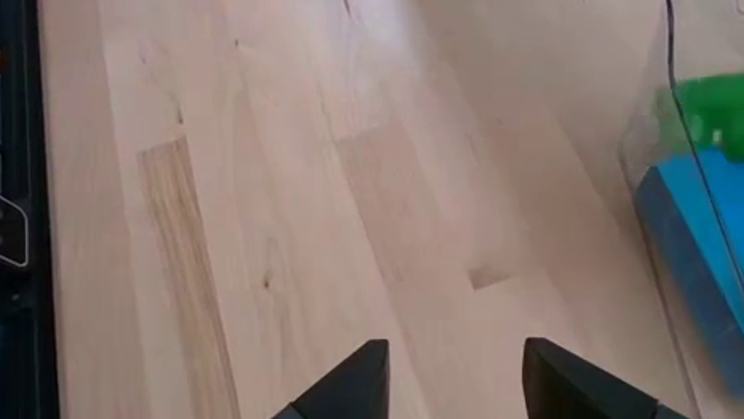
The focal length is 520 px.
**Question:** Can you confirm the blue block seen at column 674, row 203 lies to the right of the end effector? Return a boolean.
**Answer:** true

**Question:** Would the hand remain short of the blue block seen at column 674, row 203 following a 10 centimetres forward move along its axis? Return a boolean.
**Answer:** true

